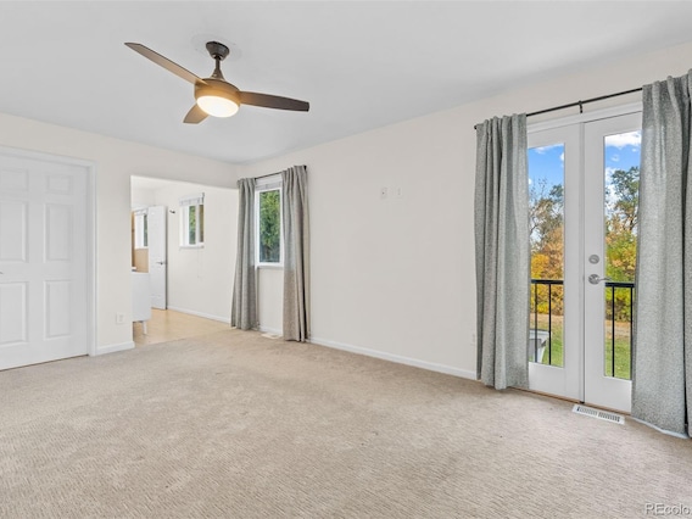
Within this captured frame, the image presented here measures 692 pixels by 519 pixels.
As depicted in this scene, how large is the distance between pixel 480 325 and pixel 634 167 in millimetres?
1566

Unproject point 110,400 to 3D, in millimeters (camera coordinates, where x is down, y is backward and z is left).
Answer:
(1070, -2749, 1796)

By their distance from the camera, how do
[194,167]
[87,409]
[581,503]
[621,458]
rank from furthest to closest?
1. [194,167]
2. [87,409]
3. [621,458]
4. [581,503]

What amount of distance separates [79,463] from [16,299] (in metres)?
2.54

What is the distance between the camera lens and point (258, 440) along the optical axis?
219 centimetres

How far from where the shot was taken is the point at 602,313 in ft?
9.00

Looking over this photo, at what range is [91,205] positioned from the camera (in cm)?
396

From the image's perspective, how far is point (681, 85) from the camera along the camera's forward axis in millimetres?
2355

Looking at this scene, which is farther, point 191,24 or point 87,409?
point 87,409

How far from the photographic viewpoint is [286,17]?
2.05 metres

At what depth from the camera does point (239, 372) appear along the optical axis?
344 cm

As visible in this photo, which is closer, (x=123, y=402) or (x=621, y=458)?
(x=621, y=458)

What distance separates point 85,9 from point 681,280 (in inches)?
147

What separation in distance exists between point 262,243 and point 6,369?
3.12m

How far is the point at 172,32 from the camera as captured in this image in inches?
84.8

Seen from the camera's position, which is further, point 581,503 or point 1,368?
point 1,368

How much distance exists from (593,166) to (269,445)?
2915mm

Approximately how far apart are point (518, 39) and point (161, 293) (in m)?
7.09

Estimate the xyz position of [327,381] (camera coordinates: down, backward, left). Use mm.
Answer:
(1071, -3228, 172)

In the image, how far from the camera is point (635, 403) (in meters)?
2.50

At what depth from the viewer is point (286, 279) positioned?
480 centimetres

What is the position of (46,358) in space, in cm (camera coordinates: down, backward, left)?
(103, -373, 311)

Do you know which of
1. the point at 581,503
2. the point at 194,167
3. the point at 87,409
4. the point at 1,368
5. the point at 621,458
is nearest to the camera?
the point at 581,503
